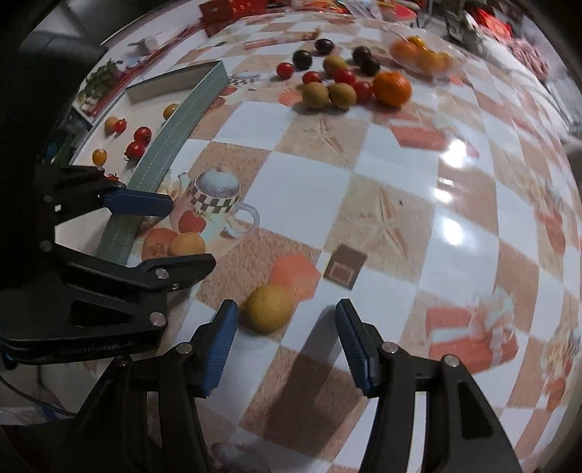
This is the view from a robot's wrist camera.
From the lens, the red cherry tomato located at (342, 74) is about 17.0 centimeters away.
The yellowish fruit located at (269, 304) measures 2.5 centimeters across.
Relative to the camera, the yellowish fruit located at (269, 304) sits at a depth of 11.2 centimeters.
